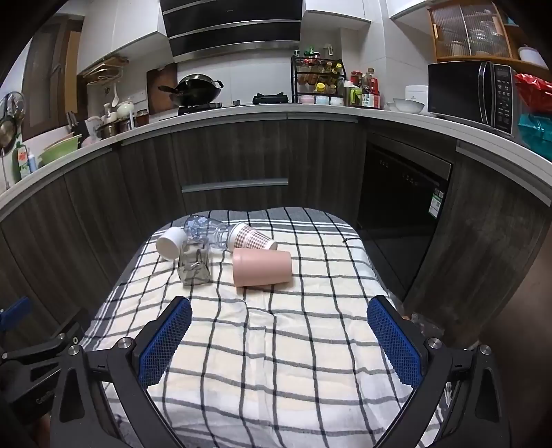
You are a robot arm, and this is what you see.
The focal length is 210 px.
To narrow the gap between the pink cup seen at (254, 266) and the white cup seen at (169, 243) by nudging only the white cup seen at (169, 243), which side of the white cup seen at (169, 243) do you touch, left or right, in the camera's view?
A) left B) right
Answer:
A) left
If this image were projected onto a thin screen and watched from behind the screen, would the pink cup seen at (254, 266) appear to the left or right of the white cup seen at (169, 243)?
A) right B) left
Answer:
B) left
